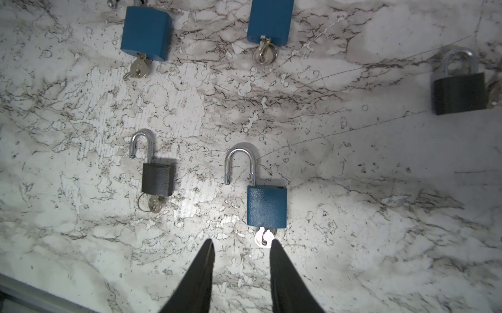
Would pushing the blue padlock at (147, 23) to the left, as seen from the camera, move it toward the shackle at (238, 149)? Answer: No.
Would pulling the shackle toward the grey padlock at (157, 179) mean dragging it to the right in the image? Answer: No.
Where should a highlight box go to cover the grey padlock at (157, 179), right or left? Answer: Left.
